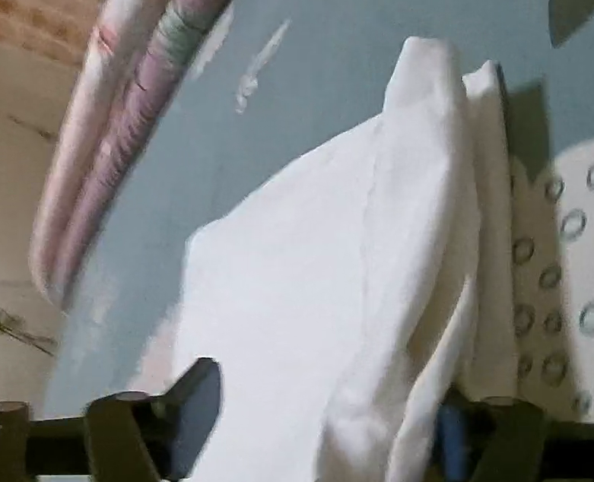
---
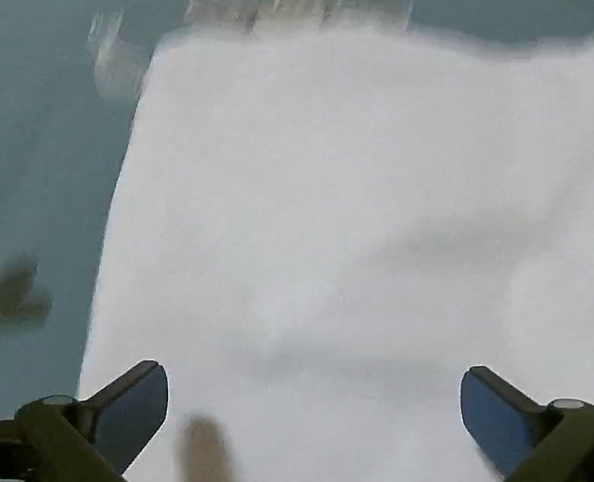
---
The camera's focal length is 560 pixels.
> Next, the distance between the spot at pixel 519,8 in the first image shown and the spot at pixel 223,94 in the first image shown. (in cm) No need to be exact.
48 cm
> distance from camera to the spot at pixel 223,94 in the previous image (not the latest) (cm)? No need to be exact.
64 cm
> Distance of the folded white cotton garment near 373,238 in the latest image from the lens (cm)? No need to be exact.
20 cm
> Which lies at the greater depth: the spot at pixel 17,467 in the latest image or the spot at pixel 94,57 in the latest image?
the spot at pixel 94,57 in the latest image
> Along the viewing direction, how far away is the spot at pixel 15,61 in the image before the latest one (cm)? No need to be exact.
273 cm
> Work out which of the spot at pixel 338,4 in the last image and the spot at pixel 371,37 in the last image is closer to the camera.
the spot at pixel 371,37 in the last image
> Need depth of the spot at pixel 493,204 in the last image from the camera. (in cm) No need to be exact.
21 cm
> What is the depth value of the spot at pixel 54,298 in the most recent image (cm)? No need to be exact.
23 cm
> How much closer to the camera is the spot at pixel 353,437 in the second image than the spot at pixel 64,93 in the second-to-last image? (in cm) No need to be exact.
268 cm
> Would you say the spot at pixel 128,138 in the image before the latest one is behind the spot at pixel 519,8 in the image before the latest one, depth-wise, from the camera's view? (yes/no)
yes
